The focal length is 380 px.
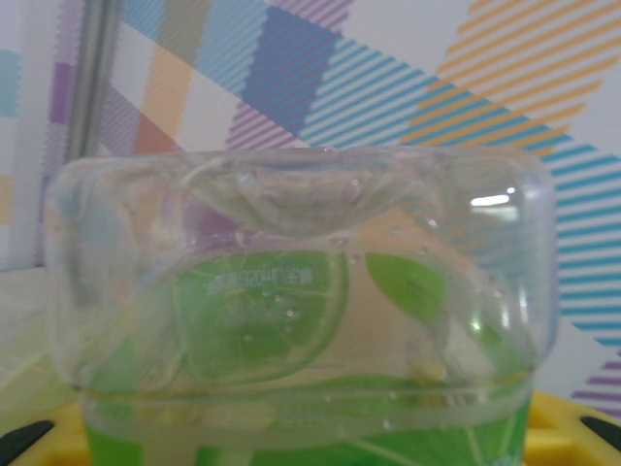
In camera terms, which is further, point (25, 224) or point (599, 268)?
point (25, 224)

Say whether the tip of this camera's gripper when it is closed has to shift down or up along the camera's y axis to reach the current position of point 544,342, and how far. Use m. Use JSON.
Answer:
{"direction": "down", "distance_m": 0.026}

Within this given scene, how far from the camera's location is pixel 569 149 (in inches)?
8.24

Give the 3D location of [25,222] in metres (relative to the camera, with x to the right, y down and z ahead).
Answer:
(-0.449, -0.019, 0.605)

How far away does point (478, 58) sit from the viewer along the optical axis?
231mm

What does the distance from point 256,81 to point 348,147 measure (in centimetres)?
12.2

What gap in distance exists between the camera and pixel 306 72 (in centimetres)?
31.6

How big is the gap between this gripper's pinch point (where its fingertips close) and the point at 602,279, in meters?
0.197

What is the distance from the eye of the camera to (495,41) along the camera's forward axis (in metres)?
0.226

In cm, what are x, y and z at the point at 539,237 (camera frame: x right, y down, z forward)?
(13.5, 0.2, 21.9)

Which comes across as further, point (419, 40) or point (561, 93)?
point (419, 40)

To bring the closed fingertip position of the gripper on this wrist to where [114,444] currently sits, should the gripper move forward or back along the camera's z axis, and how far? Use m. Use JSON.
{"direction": "back", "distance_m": 0.035}

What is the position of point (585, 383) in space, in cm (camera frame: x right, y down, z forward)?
(16.0, 8.6, 21.6)

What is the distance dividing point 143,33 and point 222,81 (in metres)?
0.172

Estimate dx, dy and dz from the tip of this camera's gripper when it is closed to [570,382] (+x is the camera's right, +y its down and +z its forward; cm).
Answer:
(15.3, 5.1, 12.8)

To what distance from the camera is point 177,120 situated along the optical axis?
0.442 m

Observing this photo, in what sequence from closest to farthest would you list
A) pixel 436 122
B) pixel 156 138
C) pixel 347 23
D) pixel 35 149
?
pixel 436 122, pixel 347 23, pixel 156 138, pixel 35 149

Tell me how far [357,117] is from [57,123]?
0.489 meters

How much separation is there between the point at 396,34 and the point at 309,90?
83mm

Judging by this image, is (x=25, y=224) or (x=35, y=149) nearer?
(x=35, y=149)

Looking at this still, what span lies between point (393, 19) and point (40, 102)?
505mm

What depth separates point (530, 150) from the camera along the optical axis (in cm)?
22.1

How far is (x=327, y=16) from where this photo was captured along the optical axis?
297 mm

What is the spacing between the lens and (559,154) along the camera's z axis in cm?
21.2

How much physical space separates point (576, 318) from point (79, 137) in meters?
0.628

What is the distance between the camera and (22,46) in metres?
0.477

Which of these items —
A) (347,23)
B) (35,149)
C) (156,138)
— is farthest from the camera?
(35,149)
